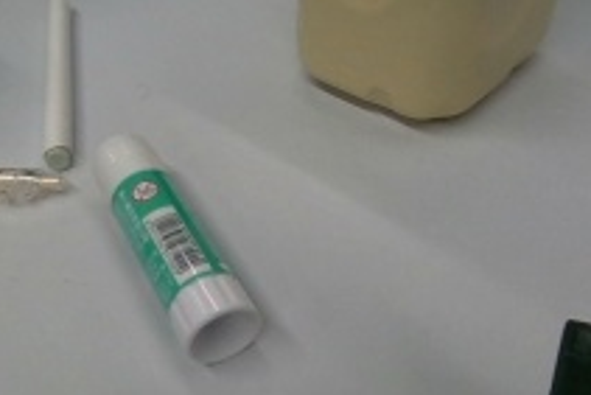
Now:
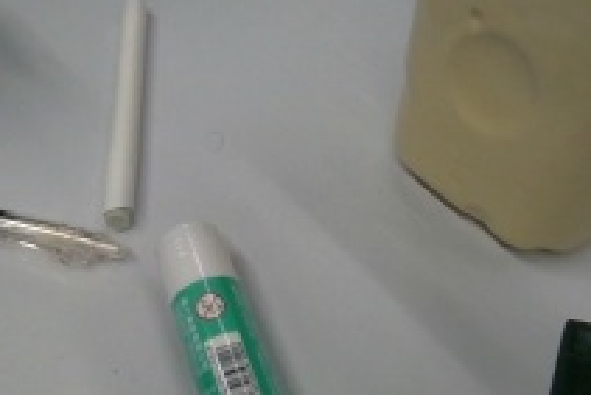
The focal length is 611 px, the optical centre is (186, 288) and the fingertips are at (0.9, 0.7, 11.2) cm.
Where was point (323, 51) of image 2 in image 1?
[231, 13]
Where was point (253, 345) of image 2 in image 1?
[188, 216]
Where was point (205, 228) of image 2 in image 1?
[135, 138]
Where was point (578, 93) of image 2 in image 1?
out of view
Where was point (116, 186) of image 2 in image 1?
[53, 130]
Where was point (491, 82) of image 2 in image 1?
out of view
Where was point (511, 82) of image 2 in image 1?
out of view
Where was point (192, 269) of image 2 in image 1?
[126, 168]
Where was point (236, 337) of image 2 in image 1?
[171, 210]
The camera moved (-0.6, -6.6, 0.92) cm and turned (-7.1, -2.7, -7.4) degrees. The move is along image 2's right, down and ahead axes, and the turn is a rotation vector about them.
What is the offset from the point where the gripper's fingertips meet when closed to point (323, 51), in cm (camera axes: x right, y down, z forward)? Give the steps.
Match in image 1: (231, 13)
Lens distortion: small
Without the rotation = (231, 13) rotated by (7.1, 2.7, 7.4) degrees = (307, -75)
Shift in y = -75 − 51 = -126 px
Pixels from centre = -75 − 288 = -363 px
Depth = (focal length × move down − pixels from centre × move ahead) / shift = (611 × (-6.6) − (-363) × 0.92) / (-126) = (-4032.6 − (-333.96)) / (-126) = -3698.64 / (-126) = 29.4 cm
Right of the camera = (x − centre x) × depth / focal length = (323 − 186) × 29.4 / 611 = 6.6 cm
Down from the camera = (y − centre y) × depth / focal length = (51 − 288) × 29.4 / 611 = -11.4 cm
From the fingertips = (right, down, depth) − fingertips = (6.6, -11.4, 29.4) − (0.9, 0.7, 11.2) = (5.7, -12.1, 18.2) cm
Would closing now pinch that exact spot? no
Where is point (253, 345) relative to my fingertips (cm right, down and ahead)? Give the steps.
Match in image 1: (188, 216)
Lens distortion: small
Without the rotation = (188, 216) rotated by (7.1, 2.7, 7.4) degrees = (232, 140)
Shift in y = 140 − 345 = -205 px
Pixels from centre = 140 − 288 = -148 px
Depth = (focal length × move down − pixels from centre × move ahead) / shift = (611 × (-6.6) − (-148) × 0.92) / (-205) = (-4032.6 − (-136.16)) / (-205) = -3896.44 / (-205) = 19.0 cm
Right of the camera = (x − centre x) × depth / focal length = (253 − 186) × 19.0 / 611 = 2.1 cm
Down from the camera = (y − centre y) × depth / focal length = (345 − 288) × 19.0 / 611 = 1.8 cm
From the fingertips = (right, down, depth) − fingertips = (2.1, 1.8, 19.0) − (0.9, 0.7, 11.2) = (1.2, 1.1, 7.8) cm
Would closing now pinch that exact spot? no
